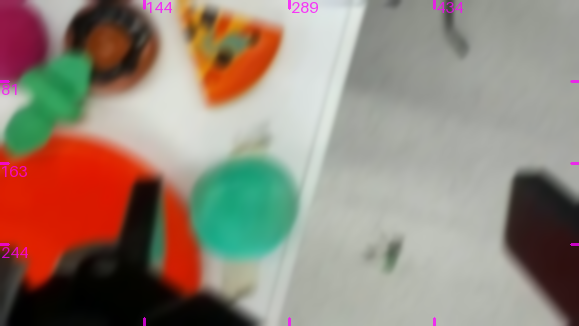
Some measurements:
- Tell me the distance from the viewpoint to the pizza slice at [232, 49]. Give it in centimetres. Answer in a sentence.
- It's roughly 39.2 centimeters from the lens.
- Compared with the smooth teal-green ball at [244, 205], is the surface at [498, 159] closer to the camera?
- no
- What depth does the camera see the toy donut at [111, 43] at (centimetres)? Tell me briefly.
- Maybe 38.2 centimeters.
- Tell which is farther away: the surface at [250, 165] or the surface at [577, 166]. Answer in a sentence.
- The surface at [577, 166] is the farther one.
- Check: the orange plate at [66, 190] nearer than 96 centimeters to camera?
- yes
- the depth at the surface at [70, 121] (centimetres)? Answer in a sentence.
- Its depth is about 40.1 centimeters.
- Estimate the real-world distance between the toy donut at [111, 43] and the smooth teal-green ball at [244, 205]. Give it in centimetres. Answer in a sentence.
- My estimate is 13.0 centimeters.
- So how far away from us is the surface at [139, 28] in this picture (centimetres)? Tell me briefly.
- 38.2 centimeters.
